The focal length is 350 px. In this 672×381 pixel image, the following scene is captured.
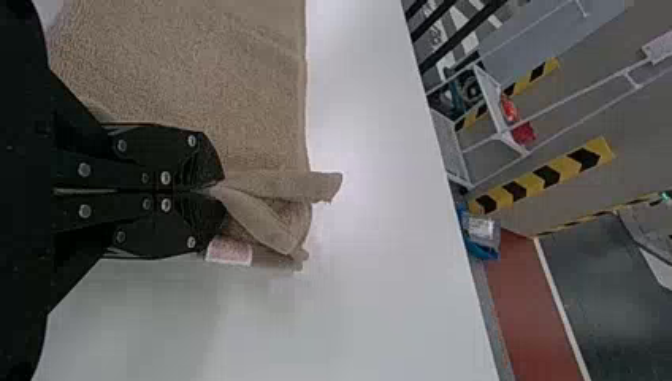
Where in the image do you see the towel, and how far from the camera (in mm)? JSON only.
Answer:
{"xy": [190, 72], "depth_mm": 260}

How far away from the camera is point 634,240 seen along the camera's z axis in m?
5.261

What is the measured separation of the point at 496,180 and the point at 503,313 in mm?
774

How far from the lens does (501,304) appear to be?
77.13 inches

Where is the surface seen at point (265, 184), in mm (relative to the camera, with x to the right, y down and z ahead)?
(-52, -3, 235)

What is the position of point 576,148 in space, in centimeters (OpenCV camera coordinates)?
(122.8, -21.2, 178.4)

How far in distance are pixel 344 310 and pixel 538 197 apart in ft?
6.960

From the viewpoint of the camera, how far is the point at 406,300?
304 mm

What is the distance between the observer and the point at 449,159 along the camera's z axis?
7.195 ft

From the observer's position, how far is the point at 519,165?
1.991m

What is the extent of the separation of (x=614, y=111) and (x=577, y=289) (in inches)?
70.77

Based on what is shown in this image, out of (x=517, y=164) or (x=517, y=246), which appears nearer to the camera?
(x=517, y=164)

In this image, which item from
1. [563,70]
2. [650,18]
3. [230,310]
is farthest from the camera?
[563,70]

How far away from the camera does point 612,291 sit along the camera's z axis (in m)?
3.435

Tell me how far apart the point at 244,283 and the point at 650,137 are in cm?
204.8

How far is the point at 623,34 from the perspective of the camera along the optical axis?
1768mm

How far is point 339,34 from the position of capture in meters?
0.457

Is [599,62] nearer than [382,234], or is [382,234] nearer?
[382,234]
